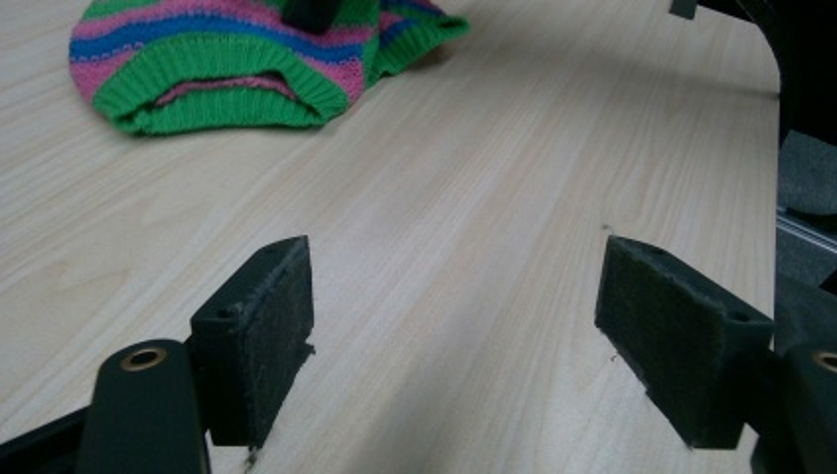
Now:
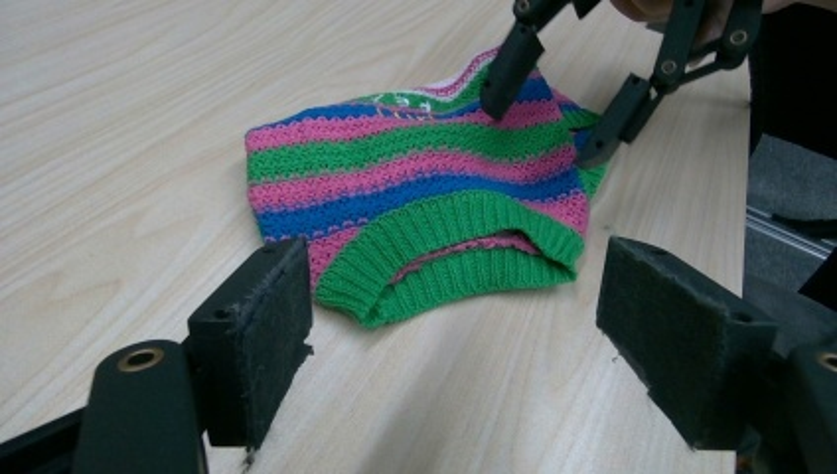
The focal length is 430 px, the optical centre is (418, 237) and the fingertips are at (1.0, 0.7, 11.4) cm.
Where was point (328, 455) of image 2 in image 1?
[344, 454]
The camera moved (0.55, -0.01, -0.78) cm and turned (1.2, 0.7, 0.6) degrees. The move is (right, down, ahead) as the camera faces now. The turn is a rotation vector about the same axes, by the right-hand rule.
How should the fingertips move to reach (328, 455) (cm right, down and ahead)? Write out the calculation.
Match in image 1: (344, 454)
Lens distortion: small
Corrected for the turn = (344, 454) rotated by (-1.2, -0.7, -0.6) degrees = (340, 467)
Parallax in x = 340 - 328 = 12 px
Pixels from centre = 340 - 418 = -78 px
Depth = (focal length · move right - pixels from centre · move ahead) / parallax = (430 · 0.55 - (-78) · (-0.78)) / 12 = (236.5 - 60.84) / 12 = 175.66 / 12 = 14.6 cm
Right of the camera = (x - centre x) · depth / focal length = (328 - 418) · 14.6 / 430 = -3.1 cm
Down from the camera = (y - centre y) · depth / focal length = (455 - 237) · 14.6 / 430 = 7.4 cm
Offset = (right, down, depth) - fingertips = (-3.1, 7.4, 14.6) - (1.0, 0.7, 11.4) = (-4.1, 6.7, 3.2) cm
Is that point where the fingertips would close? no
